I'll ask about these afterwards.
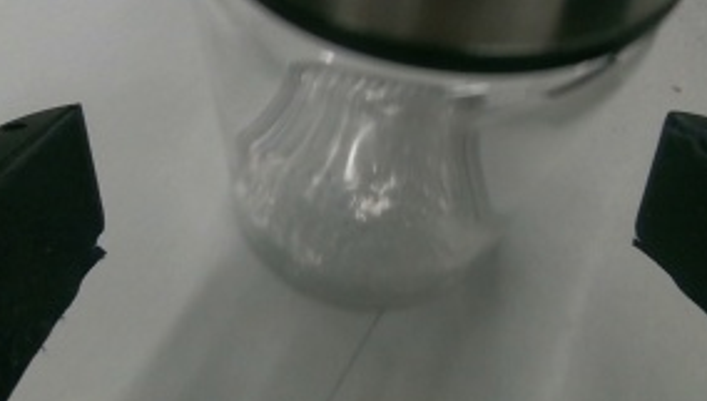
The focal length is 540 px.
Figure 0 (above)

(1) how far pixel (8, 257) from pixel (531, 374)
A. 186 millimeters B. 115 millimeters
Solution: B. 115 millimeters
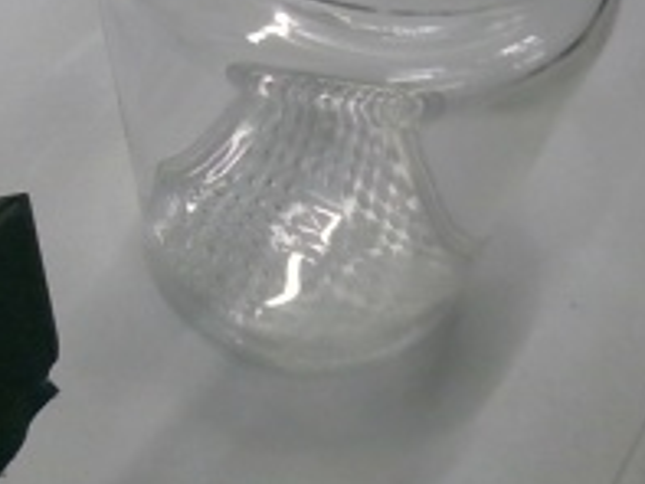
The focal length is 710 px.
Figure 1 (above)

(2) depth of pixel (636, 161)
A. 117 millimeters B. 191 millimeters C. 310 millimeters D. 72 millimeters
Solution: B. 191 millimeters
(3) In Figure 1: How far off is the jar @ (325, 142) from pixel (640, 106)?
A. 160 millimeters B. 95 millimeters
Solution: B. 95 millimeters
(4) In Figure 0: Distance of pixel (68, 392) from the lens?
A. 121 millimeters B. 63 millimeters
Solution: A. 121 millimeters
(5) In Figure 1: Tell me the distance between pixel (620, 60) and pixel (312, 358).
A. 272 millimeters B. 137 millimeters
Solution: B. 137 millimeters
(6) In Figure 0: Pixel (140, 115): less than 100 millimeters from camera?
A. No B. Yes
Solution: A. No
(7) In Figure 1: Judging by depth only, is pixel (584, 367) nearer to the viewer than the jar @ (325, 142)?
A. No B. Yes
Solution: B. Yes
